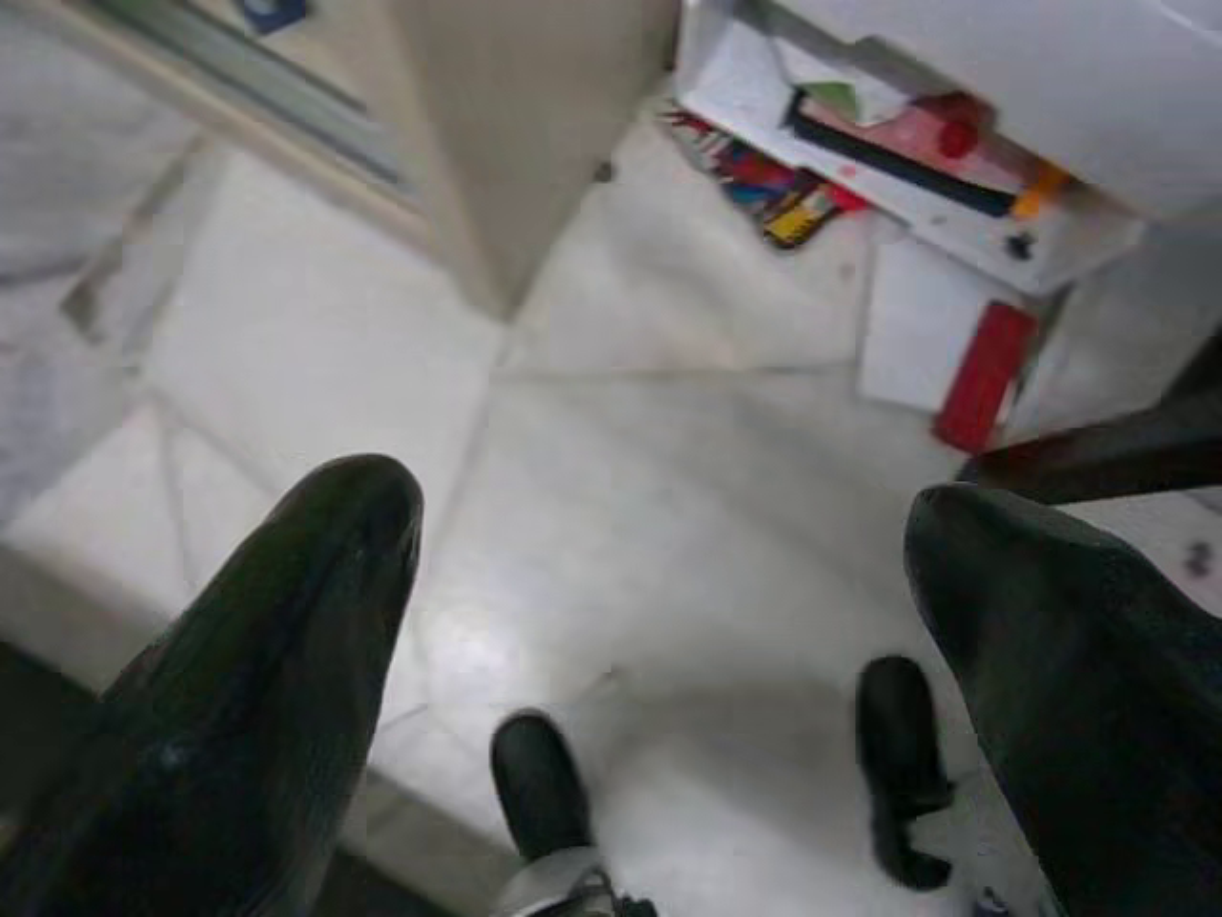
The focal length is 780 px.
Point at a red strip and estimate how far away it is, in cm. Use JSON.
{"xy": [984, 373], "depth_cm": 66.3}
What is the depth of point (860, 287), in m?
0.680
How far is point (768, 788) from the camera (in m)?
0.642
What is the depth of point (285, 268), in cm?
69.3
